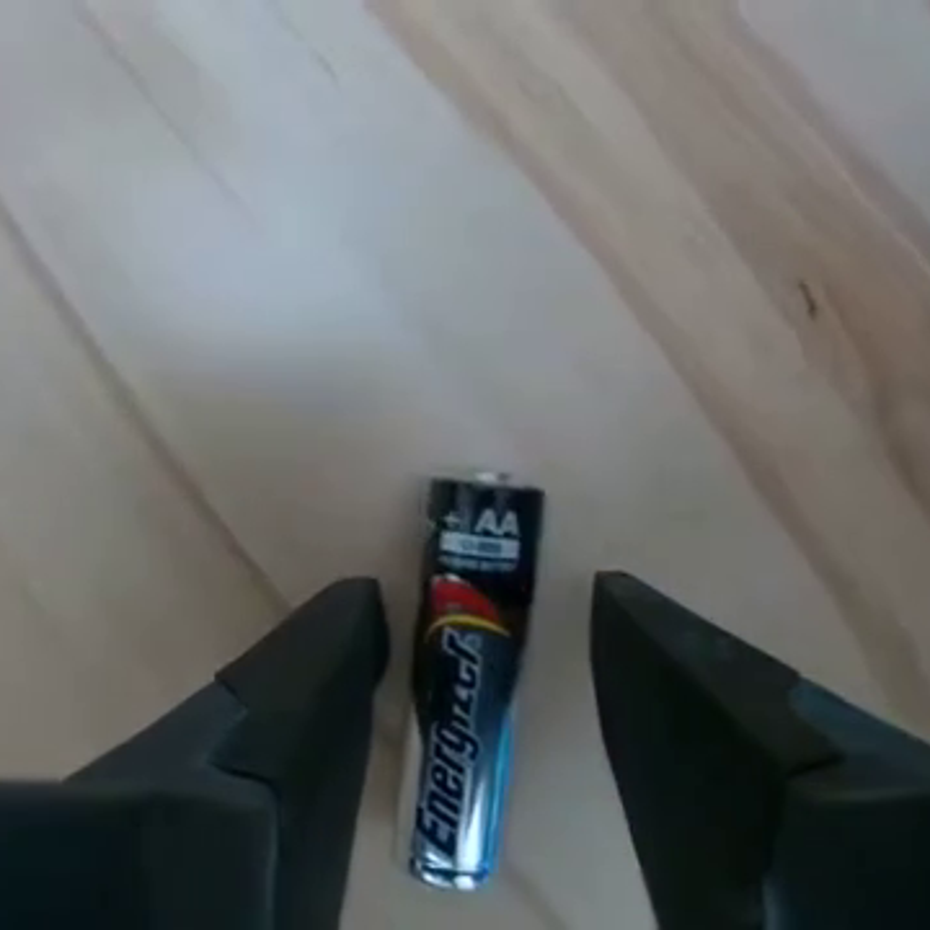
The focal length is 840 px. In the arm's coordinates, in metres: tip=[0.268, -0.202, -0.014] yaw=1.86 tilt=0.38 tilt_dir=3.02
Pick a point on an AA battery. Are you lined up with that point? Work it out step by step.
AA battery: at (463, 678)
Spot straight below the gripper: (473, 611)
Error right in the picture ≈ -0.006 m
Error up in the picture ≈ -0.003 m
Picture right, in the arm's axes = (cos(yaw), sin(yaw)) = (cos(1.86), sin(1.86)) = (-0.285, 0.958)
Picture up, in the arm's axes = (-sin(yaw), cos(yaw)) = (-0.958, -0.285)
Move = error right × picture right + error up × picture up = -0.006 × (-0.285, 0.958) + (-0.003) × (-0.958, -0.285) = (0.005, -0.005) m
New position = tip + move = (0.268, -0.202) + (0.005, -0.005) = (0.273, -0.207) m
Distance to move = √(0.005² + (-0.005)²) = 0.007 m
Lined up (within 0.02 m)? 0.007 < 0.02, so yes
